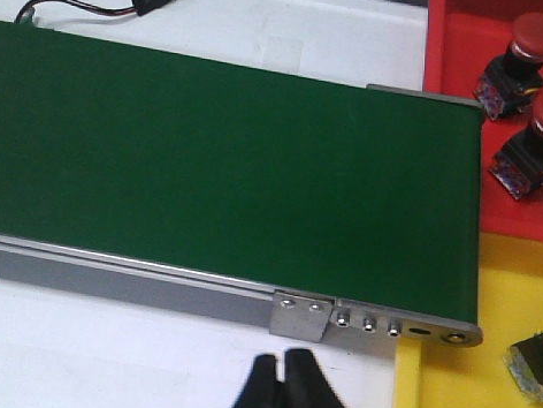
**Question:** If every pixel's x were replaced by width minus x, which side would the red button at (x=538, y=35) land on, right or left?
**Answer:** Left

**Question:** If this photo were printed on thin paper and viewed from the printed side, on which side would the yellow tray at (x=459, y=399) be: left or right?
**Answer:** Right

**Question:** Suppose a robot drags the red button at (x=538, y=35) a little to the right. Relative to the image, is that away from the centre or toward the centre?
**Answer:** Away from the centre

